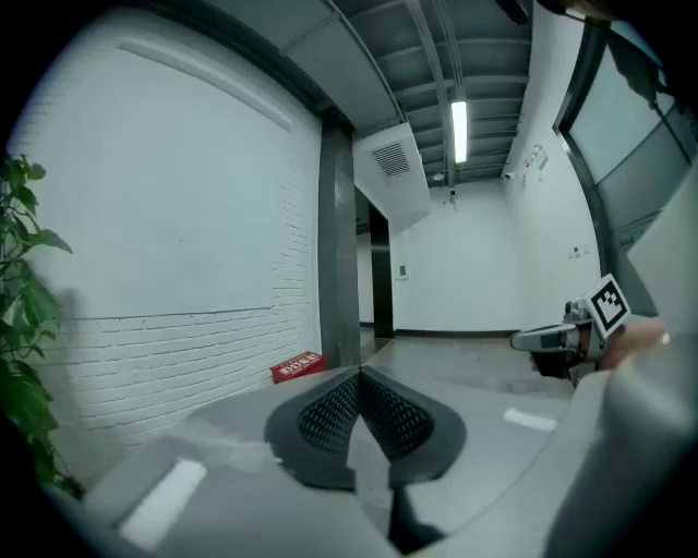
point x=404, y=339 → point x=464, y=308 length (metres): 1.34
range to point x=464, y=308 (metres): 2.86
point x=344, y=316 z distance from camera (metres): 1.42
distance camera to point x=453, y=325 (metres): 2.94
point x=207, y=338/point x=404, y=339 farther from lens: point x=404, y=339
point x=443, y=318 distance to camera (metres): 3.03
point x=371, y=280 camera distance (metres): 3.72
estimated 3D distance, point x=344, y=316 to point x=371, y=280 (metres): 2.38
